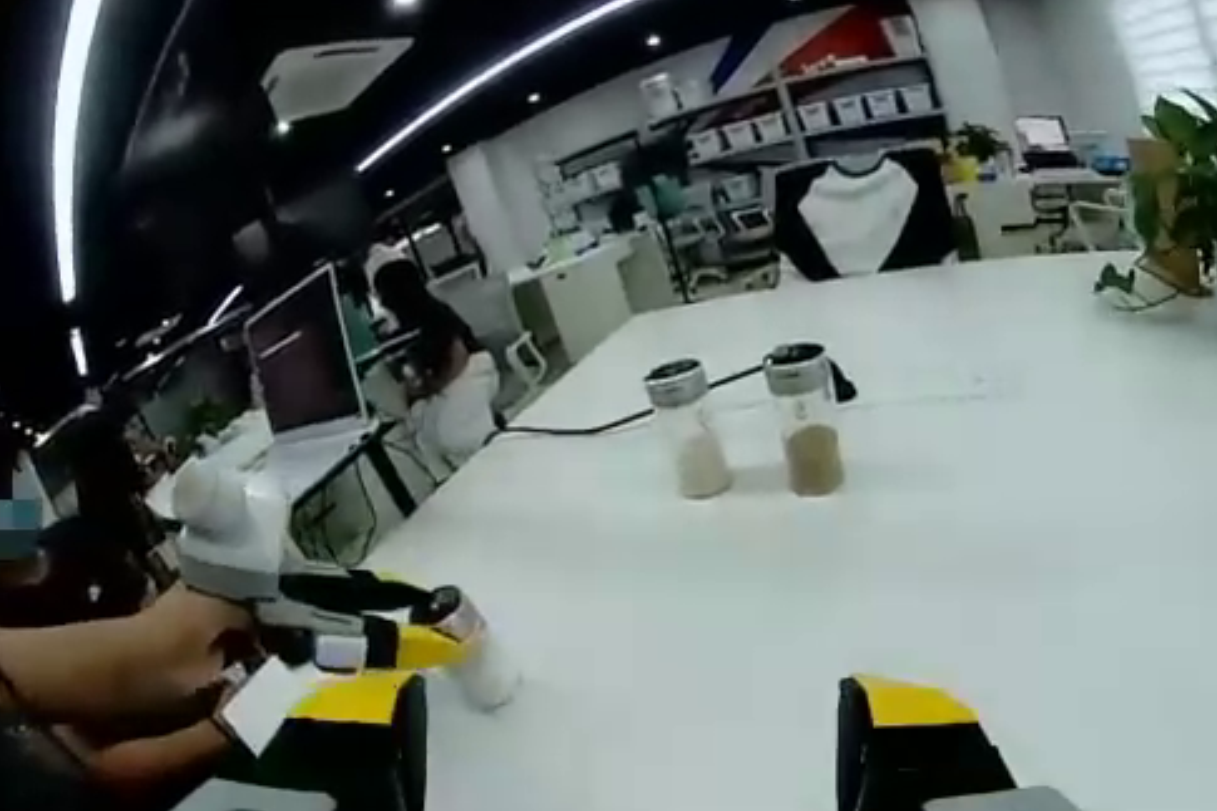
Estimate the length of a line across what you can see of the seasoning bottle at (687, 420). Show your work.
Real size ≈ 13.0 cm
Opposite edges: (669, 362), (711, 496)
Size in the image = √((711 − 669)² + (496 − 362)²) = 140 px
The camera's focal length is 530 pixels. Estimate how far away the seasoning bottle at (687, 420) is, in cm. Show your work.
Depth = focal length × real size / size in the image = 530 × 13.0 / 140 = 49.2 cm
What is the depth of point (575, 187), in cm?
532.8
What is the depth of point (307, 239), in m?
1.603
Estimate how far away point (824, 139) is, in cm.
395.4
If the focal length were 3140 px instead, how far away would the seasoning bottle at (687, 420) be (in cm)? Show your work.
Depth = focal length × real size / size in the image = 3140 × 13.0 / 140 = 291.6 cm
